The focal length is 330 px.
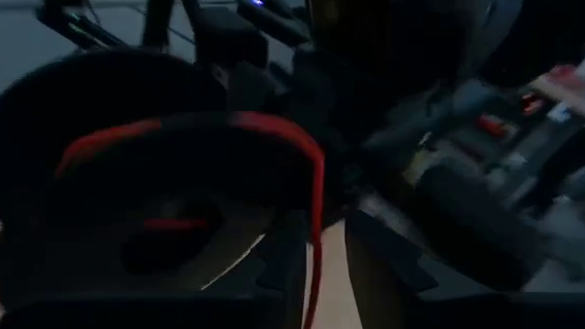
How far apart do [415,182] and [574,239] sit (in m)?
3.375

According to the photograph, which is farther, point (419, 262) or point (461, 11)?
point (461, 11)

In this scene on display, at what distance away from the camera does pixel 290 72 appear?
0.145 meters

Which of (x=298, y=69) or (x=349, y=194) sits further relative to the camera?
(x=298, y=69)

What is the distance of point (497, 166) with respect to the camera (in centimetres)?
258.8

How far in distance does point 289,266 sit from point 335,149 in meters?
0.060

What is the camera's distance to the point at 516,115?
2616mm

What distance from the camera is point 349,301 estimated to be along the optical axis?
0.439 m

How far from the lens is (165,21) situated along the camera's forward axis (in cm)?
56.9

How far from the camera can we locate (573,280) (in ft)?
7.237

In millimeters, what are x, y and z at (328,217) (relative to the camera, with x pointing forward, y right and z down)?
(131, 14, 21)

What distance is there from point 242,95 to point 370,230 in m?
0.082

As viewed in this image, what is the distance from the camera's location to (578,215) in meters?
2.998

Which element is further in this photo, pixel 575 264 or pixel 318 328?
pixel 575 264

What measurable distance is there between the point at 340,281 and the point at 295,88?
382 mm

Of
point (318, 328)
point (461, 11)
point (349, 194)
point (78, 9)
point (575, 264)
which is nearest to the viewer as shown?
point (461, 11)

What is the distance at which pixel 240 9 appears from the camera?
36.90 inches

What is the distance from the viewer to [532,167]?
2.212 m

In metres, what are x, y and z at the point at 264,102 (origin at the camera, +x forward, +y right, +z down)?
(0.131, -0.011, -0.024)

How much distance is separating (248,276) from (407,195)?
0.227ft

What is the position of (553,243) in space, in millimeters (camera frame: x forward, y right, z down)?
(2441, 1950, 588)

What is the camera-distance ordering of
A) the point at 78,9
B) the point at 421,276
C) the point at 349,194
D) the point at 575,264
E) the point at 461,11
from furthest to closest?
the point at 575,264
the point at 78,9
the point at 349,194
the point at 461,11
the point at 421,276

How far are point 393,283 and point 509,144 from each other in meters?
3.096
